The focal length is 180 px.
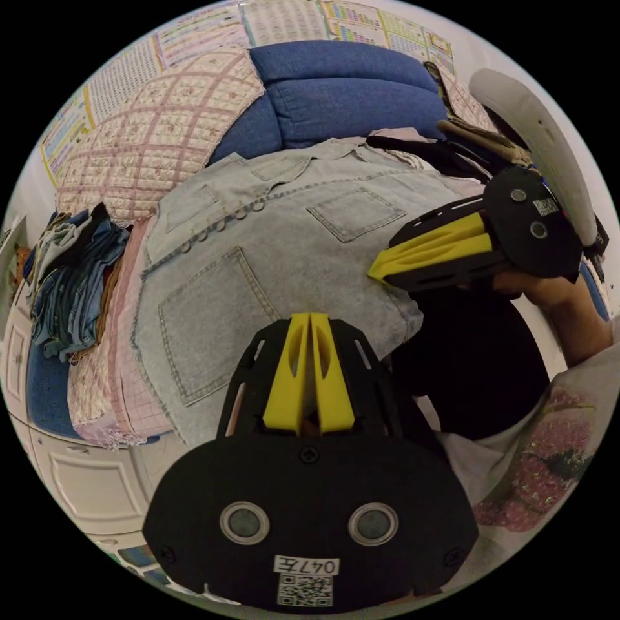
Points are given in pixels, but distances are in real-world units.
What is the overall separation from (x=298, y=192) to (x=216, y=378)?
0.475 meters

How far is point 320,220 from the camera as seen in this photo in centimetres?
35.3

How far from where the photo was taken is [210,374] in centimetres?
24.6

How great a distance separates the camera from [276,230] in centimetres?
35.6

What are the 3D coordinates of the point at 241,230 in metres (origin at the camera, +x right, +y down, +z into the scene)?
(-0.167, -0.199, 0.380)

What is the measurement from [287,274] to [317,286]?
0.195 feet

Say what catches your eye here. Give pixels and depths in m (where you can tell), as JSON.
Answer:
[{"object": "pink quilt", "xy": [155, 129]}, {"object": "light blue denim skirt", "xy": [271, 258], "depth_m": 0.322}]

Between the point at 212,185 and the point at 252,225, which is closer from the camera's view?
the point at 252,225

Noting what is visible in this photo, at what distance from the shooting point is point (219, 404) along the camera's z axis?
0.739 ft

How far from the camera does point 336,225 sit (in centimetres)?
33.8

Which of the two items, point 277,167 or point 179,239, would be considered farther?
point 277,167

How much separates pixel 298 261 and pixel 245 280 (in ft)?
0.322

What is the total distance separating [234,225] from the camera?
1.335 ft

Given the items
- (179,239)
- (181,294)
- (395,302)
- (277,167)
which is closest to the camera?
(395,302)

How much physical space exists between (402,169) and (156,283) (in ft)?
2.545

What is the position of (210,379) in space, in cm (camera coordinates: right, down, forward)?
(-15.6, 9.6, 24.2)

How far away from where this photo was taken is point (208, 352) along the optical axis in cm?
26.0

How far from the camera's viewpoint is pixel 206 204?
496 millimetres
